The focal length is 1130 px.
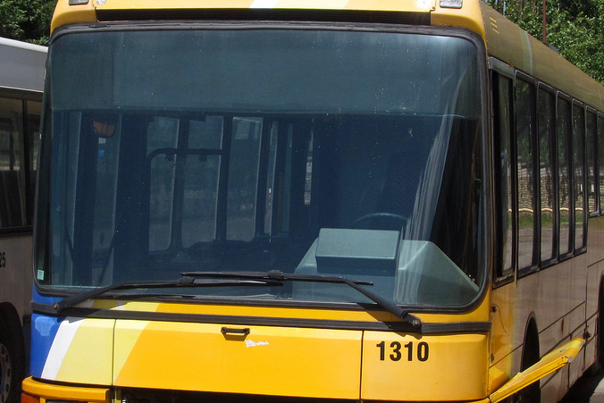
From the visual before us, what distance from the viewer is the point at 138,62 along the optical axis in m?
5.89

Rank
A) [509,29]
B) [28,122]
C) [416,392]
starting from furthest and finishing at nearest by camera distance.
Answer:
[28,122]
[509,29]
[416,392]

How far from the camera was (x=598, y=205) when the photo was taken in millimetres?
10884

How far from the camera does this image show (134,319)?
18.6ft

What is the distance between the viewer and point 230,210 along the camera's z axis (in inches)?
226

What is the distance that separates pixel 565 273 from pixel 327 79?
3778 millimetres

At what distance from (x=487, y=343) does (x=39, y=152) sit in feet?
8.33

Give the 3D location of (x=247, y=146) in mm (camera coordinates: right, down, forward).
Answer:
(-281, -279, 5761)

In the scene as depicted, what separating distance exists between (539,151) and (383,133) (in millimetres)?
2385

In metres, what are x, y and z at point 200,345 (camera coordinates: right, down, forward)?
(-0.50, 0.71, 5.56)

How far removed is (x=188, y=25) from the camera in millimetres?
5906

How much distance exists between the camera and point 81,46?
19.6 ft

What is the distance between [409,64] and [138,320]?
188cm

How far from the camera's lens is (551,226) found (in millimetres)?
8093

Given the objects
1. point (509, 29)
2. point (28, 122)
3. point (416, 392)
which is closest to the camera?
point (416, 392)

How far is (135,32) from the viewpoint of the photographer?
19.5 ft

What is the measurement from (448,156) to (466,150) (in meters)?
0.10

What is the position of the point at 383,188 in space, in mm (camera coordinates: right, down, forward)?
(404, -67, 5617)

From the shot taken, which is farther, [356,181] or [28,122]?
[28,122]

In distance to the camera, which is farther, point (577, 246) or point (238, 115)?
point (577, 246)

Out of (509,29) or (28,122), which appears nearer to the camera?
(509,29)

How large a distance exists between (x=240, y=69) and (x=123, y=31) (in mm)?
683

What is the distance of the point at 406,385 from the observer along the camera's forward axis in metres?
5.45
